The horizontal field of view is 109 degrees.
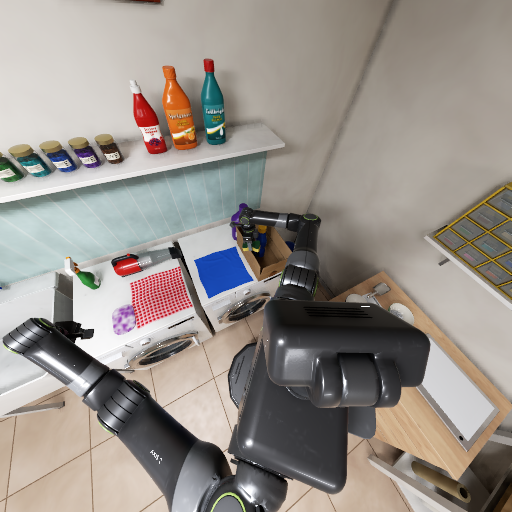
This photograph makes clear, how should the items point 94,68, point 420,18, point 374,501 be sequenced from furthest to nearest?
point 374,501 → point 420,18 → point 94,68

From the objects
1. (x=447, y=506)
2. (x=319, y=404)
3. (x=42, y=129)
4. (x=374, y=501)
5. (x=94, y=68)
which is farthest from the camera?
(x=374, y=501)

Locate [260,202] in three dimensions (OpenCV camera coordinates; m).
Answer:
(0.037, -0.437, 1.497)

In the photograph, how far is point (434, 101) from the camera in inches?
33.55

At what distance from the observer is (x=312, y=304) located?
0.850 feet

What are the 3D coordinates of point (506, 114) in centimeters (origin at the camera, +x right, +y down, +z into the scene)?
(95.3, -53.9, 69.8)

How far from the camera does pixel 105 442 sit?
1338 millimetres

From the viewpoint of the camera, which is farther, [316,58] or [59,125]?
[316,58]

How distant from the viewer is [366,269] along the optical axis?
1529 millimetres

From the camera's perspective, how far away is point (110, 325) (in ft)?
3.248

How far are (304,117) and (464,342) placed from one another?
1641 mm

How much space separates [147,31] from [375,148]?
1.231 meters

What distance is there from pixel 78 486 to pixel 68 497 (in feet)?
0.197

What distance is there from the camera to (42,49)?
544 mm

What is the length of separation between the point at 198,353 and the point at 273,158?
1.743 meters

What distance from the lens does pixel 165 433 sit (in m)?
0.382

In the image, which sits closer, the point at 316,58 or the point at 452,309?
the point at 316,58

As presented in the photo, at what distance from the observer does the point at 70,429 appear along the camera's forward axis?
136.0cm

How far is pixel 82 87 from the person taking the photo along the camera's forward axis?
63.2 centimetres

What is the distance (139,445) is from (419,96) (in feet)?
5.372

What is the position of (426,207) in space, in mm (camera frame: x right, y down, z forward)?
(948, -270, 1020)

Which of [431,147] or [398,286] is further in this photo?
[398,286]

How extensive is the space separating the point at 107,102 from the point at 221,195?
0.674 meters
